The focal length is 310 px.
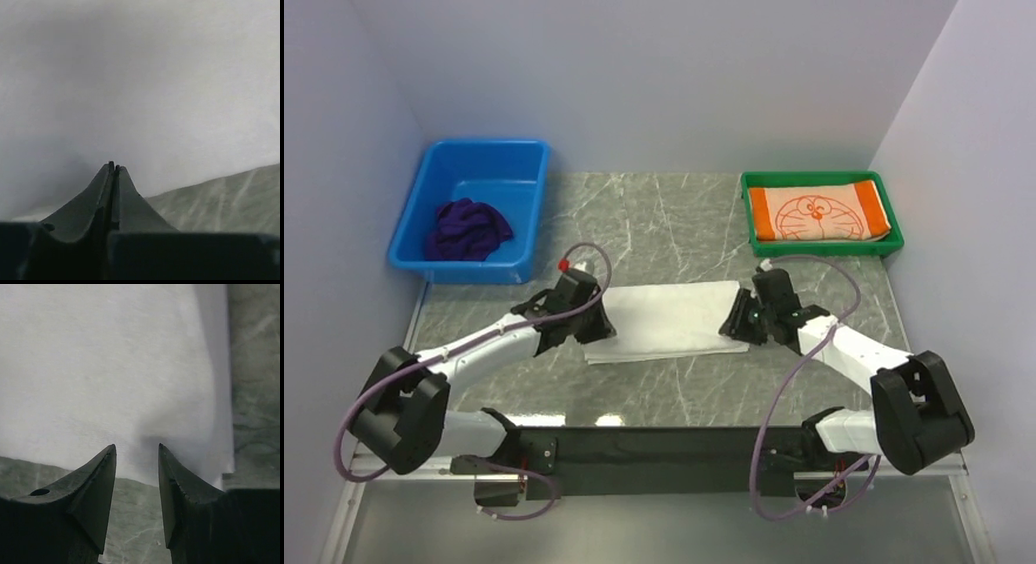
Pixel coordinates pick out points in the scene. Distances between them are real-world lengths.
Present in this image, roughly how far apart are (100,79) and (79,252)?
14.4 centimetres

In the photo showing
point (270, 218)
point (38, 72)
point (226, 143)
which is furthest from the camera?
point (270, 218)

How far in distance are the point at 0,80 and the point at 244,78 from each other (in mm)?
159

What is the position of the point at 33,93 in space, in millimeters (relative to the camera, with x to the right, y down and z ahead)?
(-58, -26, 164)

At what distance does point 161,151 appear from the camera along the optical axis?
22.1 centimetres

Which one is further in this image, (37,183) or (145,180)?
(145,180)

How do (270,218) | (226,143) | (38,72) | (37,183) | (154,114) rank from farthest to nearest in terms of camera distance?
(270,218), (226,143), (154,114), (37,183), (38,72)

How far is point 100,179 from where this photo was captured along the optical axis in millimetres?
120

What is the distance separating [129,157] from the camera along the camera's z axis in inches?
8.31

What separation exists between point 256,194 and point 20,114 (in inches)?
9.25

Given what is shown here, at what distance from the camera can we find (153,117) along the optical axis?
20.8cm

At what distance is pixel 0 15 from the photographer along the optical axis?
0.471 ft

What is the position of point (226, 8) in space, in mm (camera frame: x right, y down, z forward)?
(55, -84, 197)

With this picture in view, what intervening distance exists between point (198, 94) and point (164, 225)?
0.477 ft

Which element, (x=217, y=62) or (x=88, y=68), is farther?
(x=217, y=62)

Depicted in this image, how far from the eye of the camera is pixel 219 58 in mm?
207

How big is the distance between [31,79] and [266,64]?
6.40 inches

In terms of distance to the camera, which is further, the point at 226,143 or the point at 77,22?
the point at 226,143

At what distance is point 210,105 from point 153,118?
44 mm

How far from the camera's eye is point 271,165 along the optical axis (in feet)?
0.981

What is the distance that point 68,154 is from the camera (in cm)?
18.8

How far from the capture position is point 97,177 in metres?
0.123

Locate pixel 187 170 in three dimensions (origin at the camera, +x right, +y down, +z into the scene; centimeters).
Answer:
(3.7, 2.4, 24.1)
